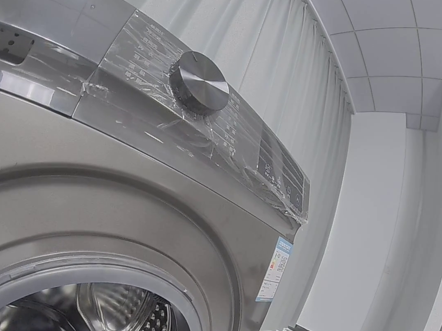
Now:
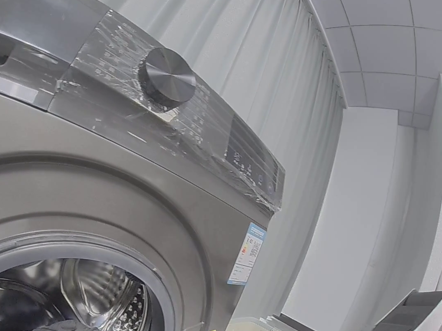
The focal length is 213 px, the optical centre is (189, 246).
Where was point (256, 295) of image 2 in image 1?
[274, 307]
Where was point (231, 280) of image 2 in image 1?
[259, 297]
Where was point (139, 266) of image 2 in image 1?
[168, 287]
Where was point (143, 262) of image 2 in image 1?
[173, 283]
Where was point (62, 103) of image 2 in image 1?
[88, 108]
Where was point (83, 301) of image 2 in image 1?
[99, 317]
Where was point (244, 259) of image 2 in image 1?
[272, 275]
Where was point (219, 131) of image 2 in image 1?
[251, 142]
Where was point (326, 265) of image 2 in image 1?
[340, 274]
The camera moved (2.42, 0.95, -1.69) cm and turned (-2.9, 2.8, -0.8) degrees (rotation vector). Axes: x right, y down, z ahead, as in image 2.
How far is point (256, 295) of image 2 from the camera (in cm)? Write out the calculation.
In image 1: (274, 307)
Lens distortion: too large to triangulate
Depth ≈ 177.6 cm
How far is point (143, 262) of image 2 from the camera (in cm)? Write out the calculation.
In image 1: (173, 283)
Lens distortion: small
Without the rotation = (173, 283) rotated by (2.9, -2.8, 0.8) degrees = (162, 272)
Parallax in x = 162 − 143 = 19 px
Pixels from centre = 162 − 189 = -27 px
Depth = (focal length × move right − pixels from centre × move ahead) ÷ parallax = (213 × 2.42 − (-27) × (-1.69)) ÷ 19 = (515.46 − 45.63) ÷ 19 = 469.83 ÷ 19 = 24.7 cm
